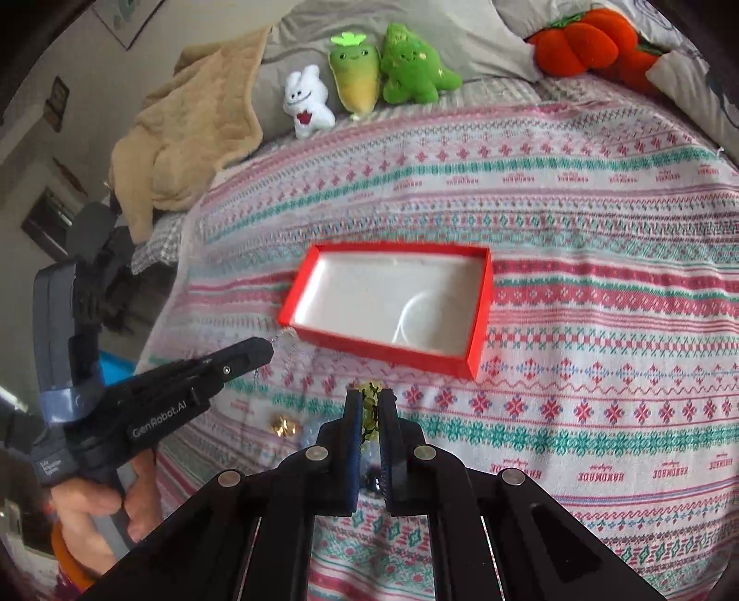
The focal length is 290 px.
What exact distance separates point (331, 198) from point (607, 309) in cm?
39.3

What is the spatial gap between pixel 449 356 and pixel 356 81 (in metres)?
0.605

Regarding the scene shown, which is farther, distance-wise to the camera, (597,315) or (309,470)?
(597,315)

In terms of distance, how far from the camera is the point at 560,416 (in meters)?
0.170

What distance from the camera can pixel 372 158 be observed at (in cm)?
38.0

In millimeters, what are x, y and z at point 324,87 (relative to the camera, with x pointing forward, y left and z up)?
(487, 109, 556)

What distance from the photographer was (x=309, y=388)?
281 mm

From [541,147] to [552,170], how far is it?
0.127 feet

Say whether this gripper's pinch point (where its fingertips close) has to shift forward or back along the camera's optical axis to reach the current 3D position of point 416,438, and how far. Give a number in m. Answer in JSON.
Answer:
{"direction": "back", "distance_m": 0.041}

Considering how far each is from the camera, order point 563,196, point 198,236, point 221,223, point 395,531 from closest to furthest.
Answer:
point 395,531 < point 563,196 < point 221,223 < point 198,236

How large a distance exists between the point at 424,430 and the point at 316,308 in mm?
153

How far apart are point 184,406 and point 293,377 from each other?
0.190 metres

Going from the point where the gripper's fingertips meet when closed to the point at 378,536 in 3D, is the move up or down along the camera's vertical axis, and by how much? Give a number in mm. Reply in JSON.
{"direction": "down", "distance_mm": 135}

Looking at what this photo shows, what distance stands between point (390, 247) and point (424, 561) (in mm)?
262

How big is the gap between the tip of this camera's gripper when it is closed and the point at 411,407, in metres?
0.111

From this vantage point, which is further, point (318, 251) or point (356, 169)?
point (356, 169)

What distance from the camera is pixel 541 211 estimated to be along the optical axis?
10.06 inches

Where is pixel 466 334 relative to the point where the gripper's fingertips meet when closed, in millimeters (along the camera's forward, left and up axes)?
(69, -68, 30)

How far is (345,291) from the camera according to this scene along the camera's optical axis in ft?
0.887

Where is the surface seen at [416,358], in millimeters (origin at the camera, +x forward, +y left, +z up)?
(209, -34, -24)

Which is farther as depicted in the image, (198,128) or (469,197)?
(198,128)

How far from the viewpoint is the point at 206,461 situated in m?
0.280

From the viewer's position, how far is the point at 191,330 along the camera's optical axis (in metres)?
0.390

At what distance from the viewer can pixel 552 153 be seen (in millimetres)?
255

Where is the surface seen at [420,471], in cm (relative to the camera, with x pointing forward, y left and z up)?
(7.4, -1.4, -4.2)

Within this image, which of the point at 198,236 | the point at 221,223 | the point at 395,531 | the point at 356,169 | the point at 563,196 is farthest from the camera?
the point at 198,236

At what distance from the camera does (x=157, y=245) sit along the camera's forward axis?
83.8cm
